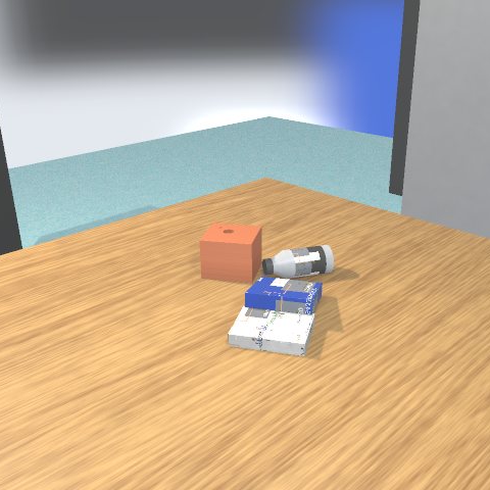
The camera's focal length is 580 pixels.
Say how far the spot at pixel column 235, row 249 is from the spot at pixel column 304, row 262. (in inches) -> roughly 5 inches
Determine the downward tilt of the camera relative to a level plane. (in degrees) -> roughly 23 deg
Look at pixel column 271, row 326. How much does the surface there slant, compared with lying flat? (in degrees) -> roughly 0 deg
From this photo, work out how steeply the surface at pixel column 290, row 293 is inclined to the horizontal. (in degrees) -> roughly 10 deg
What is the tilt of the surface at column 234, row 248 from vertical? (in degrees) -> roughly 1 deg
